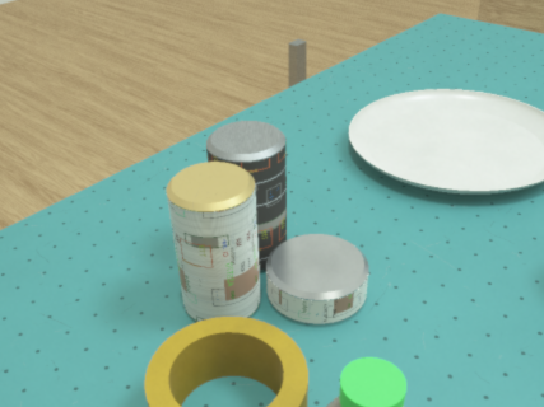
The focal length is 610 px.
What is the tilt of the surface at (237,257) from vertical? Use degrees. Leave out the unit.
0

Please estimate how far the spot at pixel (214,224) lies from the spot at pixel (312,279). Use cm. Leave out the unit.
10.3

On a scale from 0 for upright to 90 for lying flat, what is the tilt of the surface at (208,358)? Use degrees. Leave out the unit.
0

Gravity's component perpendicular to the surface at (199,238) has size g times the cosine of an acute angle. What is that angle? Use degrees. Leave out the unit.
90

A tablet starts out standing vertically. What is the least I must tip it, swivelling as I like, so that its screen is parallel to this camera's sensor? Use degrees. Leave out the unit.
34

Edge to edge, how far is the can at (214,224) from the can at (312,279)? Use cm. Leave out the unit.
0.6

